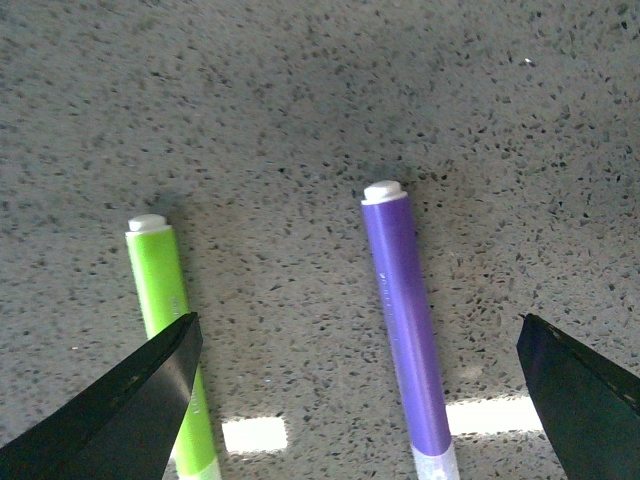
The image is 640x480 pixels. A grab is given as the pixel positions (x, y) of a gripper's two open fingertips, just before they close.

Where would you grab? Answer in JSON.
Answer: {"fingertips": [[117, 274], [211, 265]]}

